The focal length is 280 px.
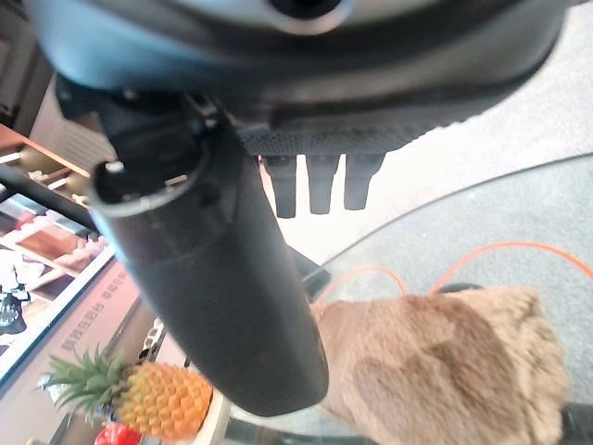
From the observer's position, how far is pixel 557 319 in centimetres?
15.4

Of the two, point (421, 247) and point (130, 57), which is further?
point (421, 247)

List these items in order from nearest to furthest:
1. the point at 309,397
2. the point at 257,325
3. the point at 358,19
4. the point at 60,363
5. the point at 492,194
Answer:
the point at 358,19
the point at 257,325
the point at 309,397
the point at 492,194
the point at 60,363

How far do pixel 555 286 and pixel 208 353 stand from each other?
18.9 centimetres

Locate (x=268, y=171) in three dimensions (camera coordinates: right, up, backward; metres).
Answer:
(-0.011, 0.023, -0.105)

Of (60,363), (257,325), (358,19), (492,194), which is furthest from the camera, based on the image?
(60,363)

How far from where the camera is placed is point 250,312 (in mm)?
69

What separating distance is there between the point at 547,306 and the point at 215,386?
181 mm

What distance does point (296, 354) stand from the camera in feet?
0.266

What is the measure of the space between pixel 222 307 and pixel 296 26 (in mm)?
57

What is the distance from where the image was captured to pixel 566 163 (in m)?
0.179

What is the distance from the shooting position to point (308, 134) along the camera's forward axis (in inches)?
2.68

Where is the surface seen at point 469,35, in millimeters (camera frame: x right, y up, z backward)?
(27, 31, -45)

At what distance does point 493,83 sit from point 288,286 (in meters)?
0.061

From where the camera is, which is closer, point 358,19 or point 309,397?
point 358,19

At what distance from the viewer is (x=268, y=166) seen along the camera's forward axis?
0.336 feet

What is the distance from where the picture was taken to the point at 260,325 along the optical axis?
71 mm

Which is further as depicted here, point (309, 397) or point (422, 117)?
point (309, 397)

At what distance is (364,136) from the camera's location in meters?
0.070

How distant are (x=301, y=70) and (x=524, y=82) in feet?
0.147

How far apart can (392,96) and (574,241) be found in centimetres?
17.1

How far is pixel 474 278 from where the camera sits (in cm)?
20.1

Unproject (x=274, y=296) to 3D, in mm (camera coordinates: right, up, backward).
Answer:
(-6, -16, -69)
